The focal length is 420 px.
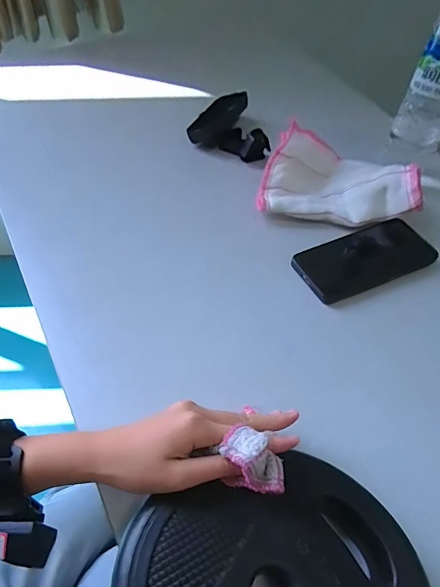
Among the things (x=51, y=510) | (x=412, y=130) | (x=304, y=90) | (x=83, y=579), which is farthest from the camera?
(x=304, y=90)

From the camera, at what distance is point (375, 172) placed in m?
0.567

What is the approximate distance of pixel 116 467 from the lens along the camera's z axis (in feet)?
0.867

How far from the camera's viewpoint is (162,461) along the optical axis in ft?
0.867

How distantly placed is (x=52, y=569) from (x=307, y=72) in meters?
1.451

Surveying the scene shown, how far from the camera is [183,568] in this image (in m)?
0.244

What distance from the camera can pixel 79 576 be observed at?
482mm

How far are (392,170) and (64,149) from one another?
441mm

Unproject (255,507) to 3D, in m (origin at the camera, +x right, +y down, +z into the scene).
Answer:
(0.025, 0.152, 0.279)

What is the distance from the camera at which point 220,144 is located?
2.121 ft

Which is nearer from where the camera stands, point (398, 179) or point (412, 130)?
point (398, 179)

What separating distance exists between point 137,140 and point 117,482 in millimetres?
534

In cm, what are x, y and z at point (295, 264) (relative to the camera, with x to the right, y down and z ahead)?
(8.0, -2.7, 50.1)

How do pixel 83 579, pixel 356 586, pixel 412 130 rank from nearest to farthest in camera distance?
pixel 356 586 → pixel 83 579 → pixel 412 130

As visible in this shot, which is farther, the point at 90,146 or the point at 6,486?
the point at 90,146

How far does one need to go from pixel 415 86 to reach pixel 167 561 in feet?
1.821

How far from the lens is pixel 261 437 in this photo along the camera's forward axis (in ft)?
0.903

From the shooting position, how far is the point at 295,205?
0.550 metres

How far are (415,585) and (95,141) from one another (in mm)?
653

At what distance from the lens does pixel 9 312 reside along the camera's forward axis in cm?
135.2

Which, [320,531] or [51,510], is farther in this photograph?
[51,510]

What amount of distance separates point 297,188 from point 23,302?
109.0 centimetres

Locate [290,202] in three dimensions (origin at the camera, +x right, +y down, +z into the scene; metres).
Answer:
(0.079, -0.101, 0.549)
